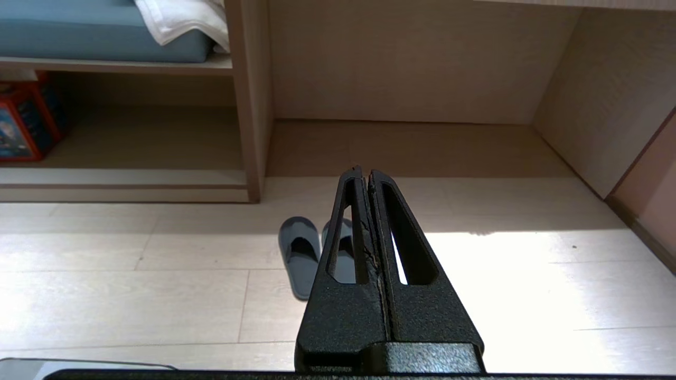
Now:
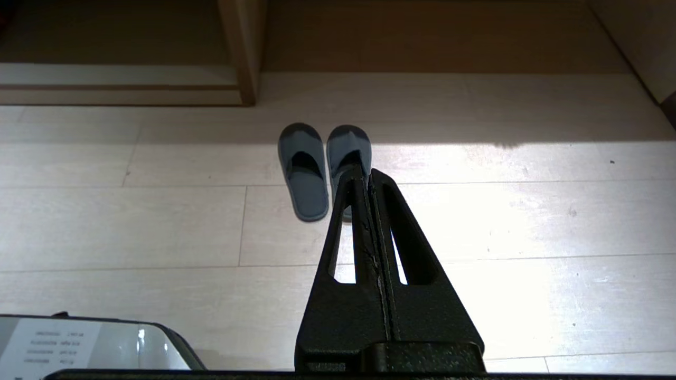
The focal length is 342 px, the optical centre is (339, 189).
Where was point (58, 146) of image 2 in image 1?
[81, 236]
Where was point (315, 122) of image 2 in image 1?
[311, 216]
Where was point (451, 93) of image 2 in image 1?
[428, 193]
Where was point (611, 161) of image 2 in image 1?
[574, 246]
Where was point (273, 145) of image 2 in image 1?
[275, 235]
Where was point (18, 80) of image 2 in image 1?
[61, 180]
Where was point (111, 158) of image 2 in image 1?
[128, 245]
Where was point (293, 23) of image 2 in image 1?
[294, 141]
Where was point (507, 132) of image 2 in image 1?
[482, 223]
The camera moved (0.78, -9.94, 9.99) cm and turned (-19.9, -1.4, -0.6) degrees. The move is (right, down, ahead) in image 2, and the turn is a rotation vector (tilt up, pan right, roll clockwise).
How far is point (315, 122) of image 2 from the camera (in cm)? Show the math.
Match in image 1: (311, 216)
Lens distortion: small
Corrected for the turn = (311, 216) rotated by (19.9, 1.4, 0.6) degrees = (319, 95)
Parallax in y = 95 - 122 = -27 px
Pixels from centre = 95 - 189 = -94 px
Depth = (focal length * move down - pixels from centre * move ahead) / parallax = (342 * (-9.94) - (-94) * 9.99) / (-27) = (-3399.48 - (-939.06)) / (-27) = -2460.42 / (-27) = 91.1 cm
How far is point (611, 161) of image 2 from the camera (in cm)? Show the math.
Match in image 1: (574, 246)
Lens distortion: small
Corrected for the turn = (574, 246) rotated by (19.9, 1.4, 0.6) degrees = (587, 129)
Parallax in y = 129 - 161 = -32 px
Pixels from centre = 129 - 189 = -60 px
Depth = (focal length * move down - pixels from centre * move ahead) / parallax = (342 * (-9.94) - (-60) * 9.99) / (-32) = (-3399.48 - (-599.4)) / (-32) = -2800.08 / (-32) = 87.5 cm
